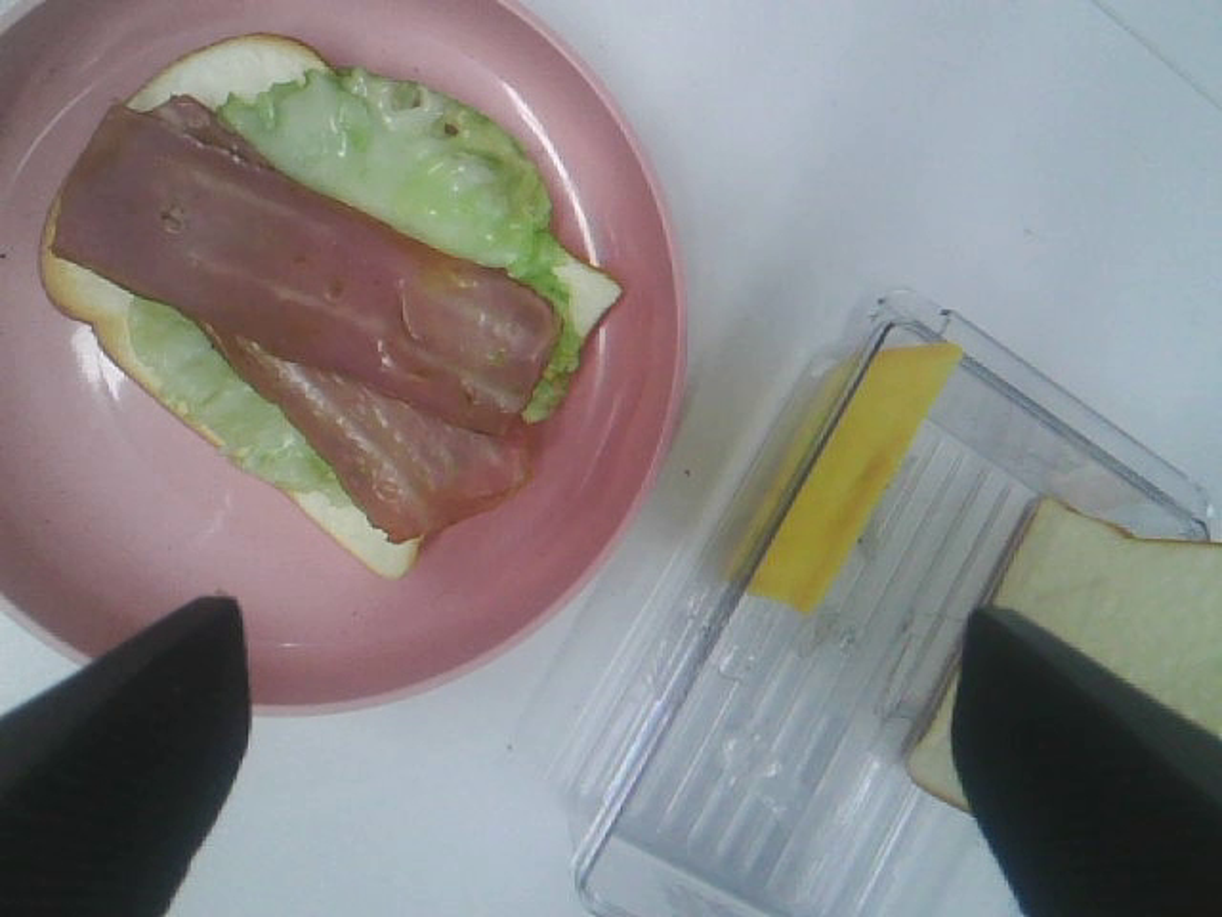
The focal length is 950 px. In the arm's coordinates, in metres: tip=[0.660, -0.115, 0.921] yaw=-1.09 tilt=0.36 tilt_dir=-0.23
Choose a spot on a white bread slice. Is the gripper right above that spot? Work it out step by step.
White bread slice: pixel (1135, 602)
Spot straight below the gripper: (472, 488)
Offset right in the image ≈ 0.190 m
Offset up in the image ≈ -0.035 m
Image right, in the arm's axes = (cos(yaw), sin(yaw)) = (cos(-1.09), sin(-1.09)) = (0.462, -0.887)
Image up, in the arm's axes = (-sin(yaw), cos(yaw)) = (0.887, 0.462)
Move = offset right · image right + offset up · image up = 0.190 · (0.462, -0.887) + (-0.035) · (0.887, 0.462) = (0.057, -0.185) m
Target = tip + move = (0.660, -0.115) + (0.057, -0.185) = (0.717, -0.300) m
Length of the move = √(0.057² + (-0.185)²) = 0.194 m
Lined up (within 0.02 m)? 0.194 ≥ 0.02, so no
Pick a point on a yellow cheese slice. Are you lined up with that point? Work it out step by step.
Yellow cheese slice: pixel (860, 459)
Spot straight below the gripper: (472, 488)
Offset right in the image ≈ 0.096 m
Offset up in the image ≈ 0.011 m
Image right, in the arm's axes = (cos(yaw), sin(yaw)) = (cos(-1.09), sin(-1.09)) = (0.462, -0.887)
Image up, in the arm's axes = (-sin(yaw), cos(yaw)) = (0.887, 0.462)
Move = offset right · image right + offset up · image up = 0.096 · (0.462, -0.887) + 0.011 · (0.887, 0.462) = (0.054, -0.080) m
Target = tip + move = (0.660, -0.115) + (0.054, -0.080) = (0.714, -0.195) m
Length of the move = √(0.054² + (-0.080)²) = 0.097 m
Lined up (within 0.02 m)? 0.097 ≥ 0.02, so no
